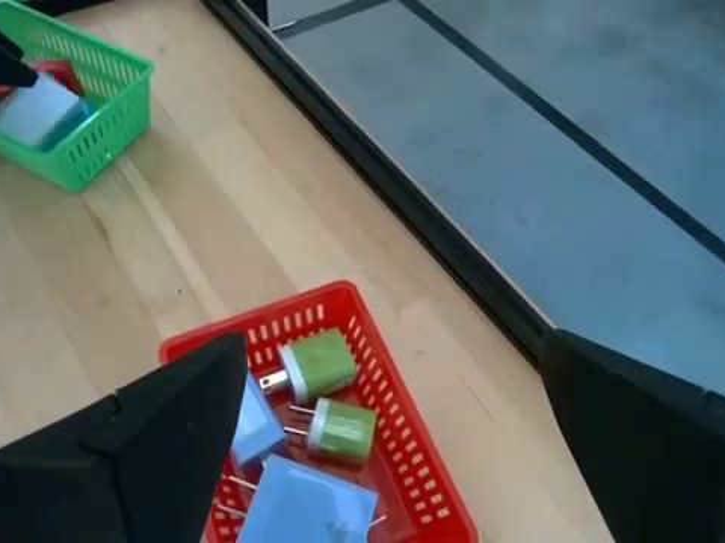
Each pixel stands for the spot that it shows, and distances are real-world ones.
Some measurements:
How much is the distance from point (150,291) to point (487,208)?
~1.286 m

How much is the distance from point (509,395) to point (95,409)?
~0.293 m

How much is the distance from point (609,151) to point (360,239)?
~1.606 m

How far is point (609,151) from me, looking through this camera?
~1.682 m

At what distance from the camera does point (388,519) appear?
~0.273 m

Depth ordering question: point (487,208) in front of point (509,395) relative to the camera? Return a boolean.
False

